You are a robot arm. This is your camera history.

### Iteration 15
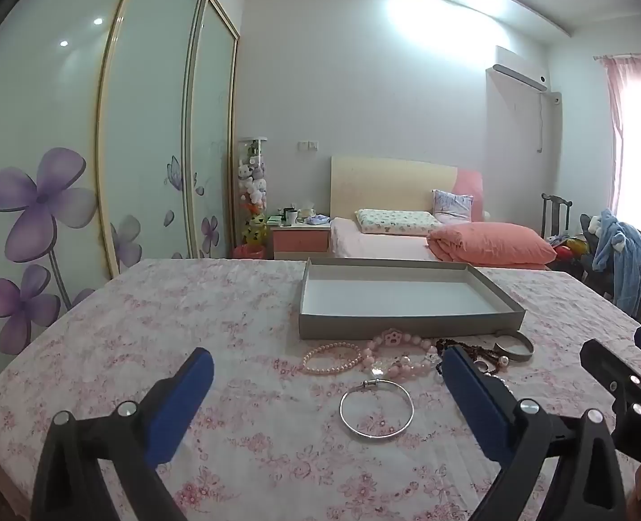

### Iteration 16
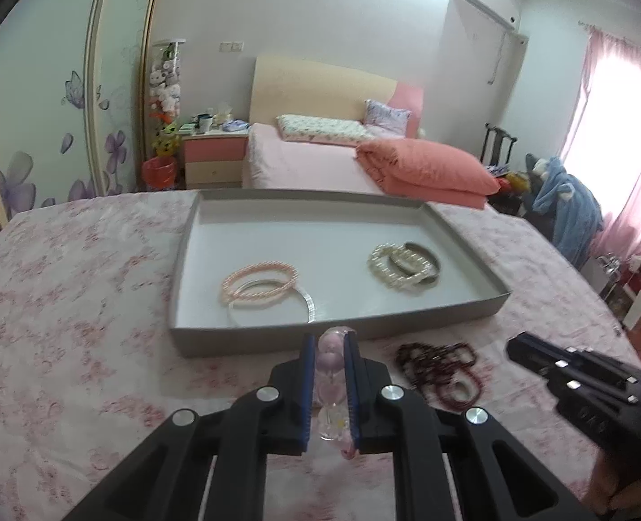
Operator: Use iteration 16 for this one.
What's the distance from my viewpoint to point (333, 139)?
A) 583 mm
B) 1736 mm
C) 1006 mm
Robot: B) 1736 mm
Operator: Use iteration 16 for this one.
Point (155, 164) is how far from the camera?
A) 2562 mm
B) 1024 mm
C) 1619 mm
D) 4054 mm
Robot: C) 1619 mm

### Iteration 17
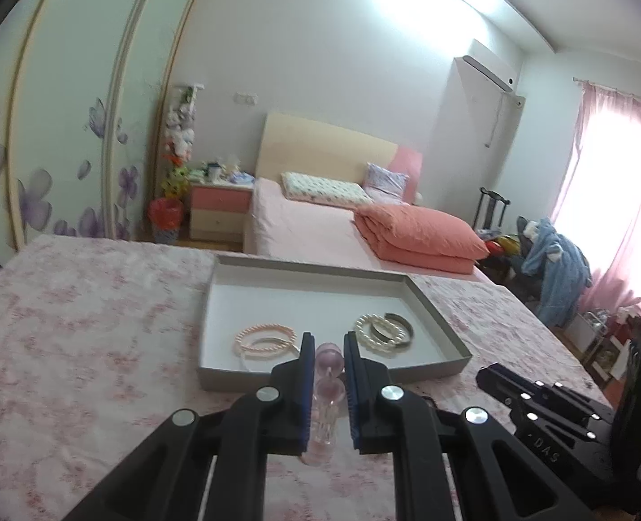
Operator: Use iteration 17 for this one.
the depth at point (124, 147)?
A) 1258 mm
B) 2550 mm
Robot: A) 1258 mm
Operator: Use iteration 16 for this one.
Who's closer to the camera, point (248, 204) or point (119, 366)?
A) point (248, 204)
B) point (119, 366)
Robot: B) point (119, 366)
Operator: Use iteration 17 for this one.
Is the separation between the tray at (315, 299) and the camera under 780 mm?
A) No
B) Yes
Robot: B) Yes
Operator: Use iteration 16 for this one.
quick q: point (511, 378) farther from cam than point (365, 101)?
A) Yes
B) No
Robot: B) No
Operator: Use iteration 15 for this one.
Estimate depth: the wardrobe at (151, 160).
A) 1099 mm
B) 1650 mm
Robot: A) 1099 mm
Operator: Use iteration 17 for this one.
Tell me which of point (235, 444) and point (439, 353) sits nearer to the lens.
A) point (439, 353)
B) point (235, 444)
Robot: B) point (235, 444)
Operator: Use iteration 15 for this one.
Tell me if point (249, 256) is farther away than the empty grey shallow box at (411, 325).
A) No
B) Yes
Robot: B) Yes
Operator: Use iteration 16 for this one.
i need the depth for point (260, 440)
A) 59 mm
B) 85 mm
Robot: A) 59 mm
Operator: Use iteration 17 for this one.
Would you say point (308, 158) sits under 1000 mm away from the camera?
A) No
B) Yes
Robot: A) No
